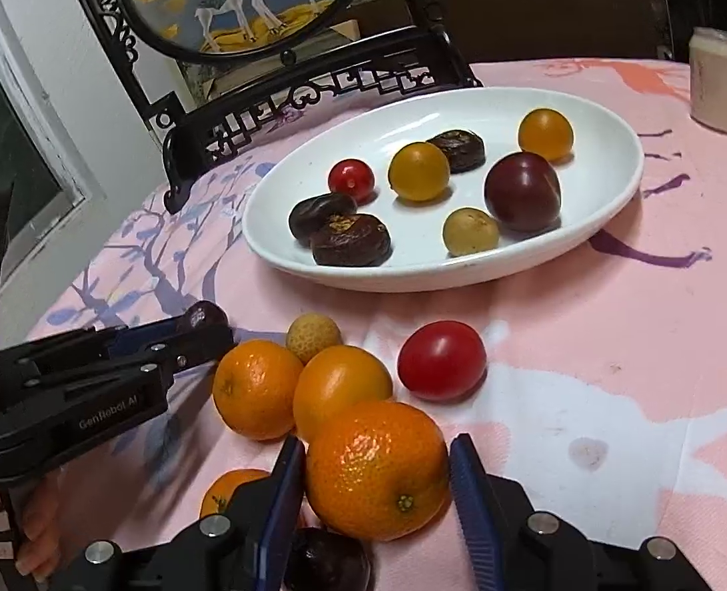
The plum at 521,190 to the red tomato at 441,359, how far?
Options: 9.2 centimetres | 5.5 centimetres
9.2 centimetres
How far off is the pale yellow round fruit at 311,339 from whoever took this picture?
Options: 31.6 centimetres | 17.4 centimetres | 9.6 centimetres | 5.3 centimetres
17.4 centimetres
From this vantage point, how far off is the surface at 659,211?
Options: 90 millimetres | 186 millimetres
186 millimetres
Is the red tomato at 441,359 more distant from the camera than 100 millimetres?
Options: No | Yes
Yes
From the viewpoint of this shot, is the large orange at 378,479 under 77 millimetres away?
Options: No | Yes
No
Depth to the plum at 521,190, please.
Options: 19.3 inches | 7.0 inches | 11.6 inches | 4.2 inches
7.0 inches
